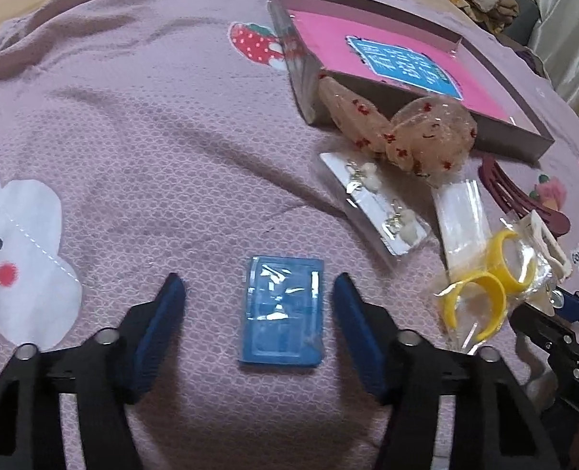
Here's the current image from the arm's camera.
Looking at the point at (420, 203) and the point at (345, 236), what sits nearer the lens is the point at (345, 236).
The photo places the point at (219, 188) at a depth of 13.9 cm.
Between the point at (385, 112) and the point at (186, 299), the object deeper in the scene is the point at (385, 112).
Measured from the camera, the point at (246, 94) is 17.6 cm away.
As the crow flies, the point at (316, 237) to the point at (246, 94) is 10.7 cm.
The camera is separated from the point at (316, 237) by 14.2 cm.
